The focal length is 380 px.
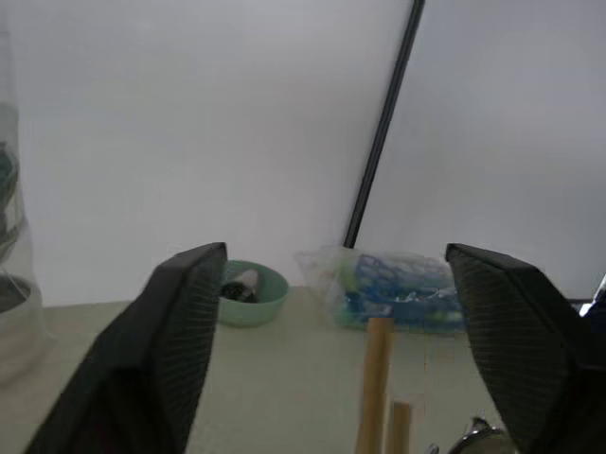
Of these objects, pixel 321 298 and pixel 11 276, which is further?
pixel 321 298

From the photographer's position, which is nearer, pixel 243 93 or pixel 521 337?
pixel 521 337

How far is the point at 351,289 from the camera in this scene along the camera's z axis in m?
0.629

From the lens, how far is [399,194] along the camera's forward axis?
2.573ft

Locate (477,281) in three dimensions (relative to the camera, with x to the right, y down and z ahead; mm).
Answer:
(41, 13, 88)

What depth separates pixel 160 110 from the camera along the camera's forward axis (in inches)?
20.60

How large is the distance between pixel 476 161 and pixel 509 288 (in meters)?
0.829

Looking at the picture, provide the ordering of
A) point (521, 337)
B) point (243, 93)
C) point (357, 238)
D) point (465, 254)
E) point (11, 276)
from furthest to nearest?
1. point (357, 238)
2. point (243, 93)
3. point (11, 276)
4. point (465, 254)
5. point (521, 337)

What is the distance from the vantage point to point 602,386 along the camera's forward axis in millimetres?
58

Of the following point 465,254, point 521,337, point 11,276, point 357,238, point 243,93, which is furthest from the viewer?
point 357,238

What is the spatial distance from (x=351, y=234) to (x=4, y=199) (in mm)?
582

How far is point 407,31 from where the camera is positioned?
680 mm

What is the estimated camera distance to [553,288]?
0.071 meters

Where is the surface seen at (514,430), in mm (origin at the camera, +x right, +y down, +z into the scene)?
(42, 40, 72)

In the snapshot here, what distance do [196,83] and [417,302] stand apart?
49.4 centimetres

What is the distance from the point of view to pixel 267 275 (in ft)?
2.125

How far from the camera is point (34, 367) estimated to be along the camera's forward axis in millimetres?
386

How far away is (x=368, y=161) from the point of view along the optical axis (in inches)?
29.30

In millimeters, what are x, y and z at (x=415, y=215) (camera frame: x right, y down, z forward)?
(244, -27, 812)

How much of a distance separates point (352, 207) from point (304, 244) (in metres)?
0.126

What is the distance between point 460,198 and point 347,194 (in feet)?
0.920

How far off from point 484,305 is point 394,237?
749 millimetres

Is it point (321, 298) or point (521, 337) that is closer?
point (521, 337)
